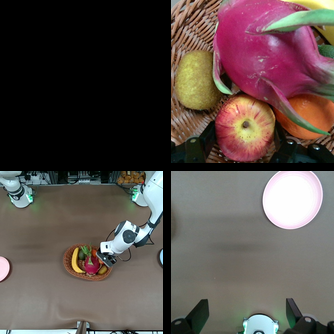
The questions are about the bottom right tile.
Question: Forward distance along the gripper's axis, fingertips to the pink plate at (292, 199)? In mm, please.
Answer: 311mm forward.

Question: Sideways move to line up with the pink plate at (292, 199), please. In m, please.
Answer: 0.140m to the right.

